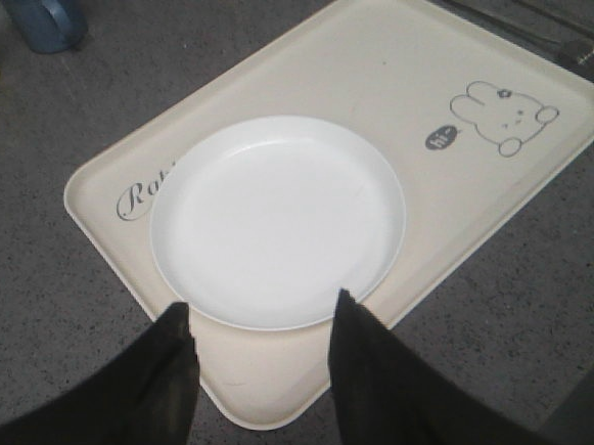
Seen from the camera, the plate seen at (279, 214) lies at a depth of 37.8 cm.
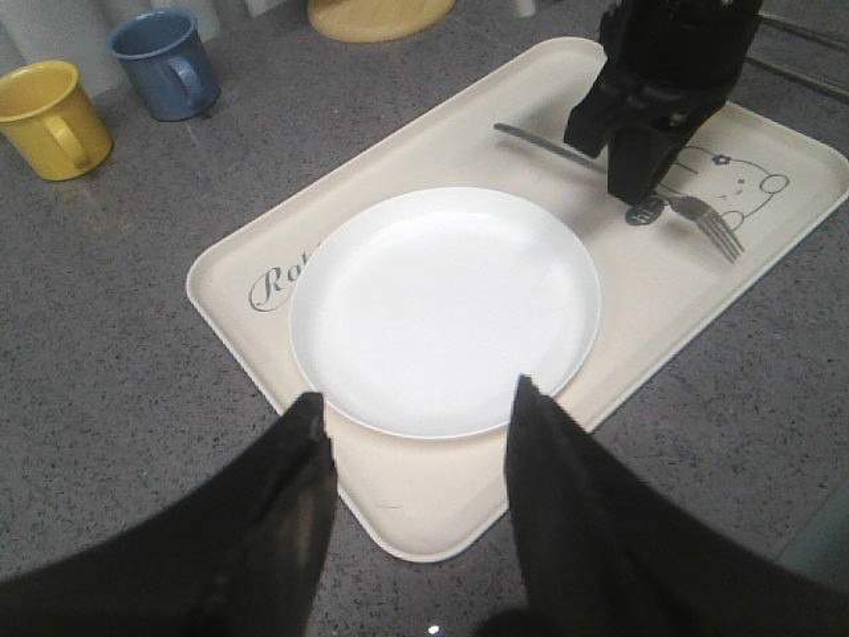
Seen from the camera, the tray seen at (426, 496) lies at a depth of 32.9 cm.
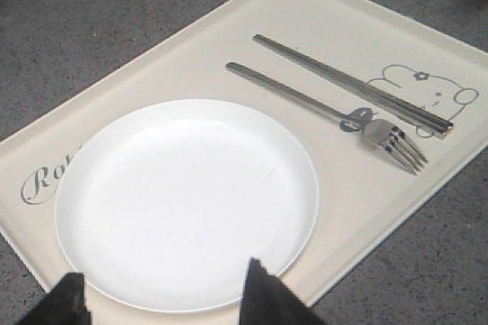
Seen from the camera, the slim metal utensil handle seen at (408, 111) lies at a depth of 42.3 cm.
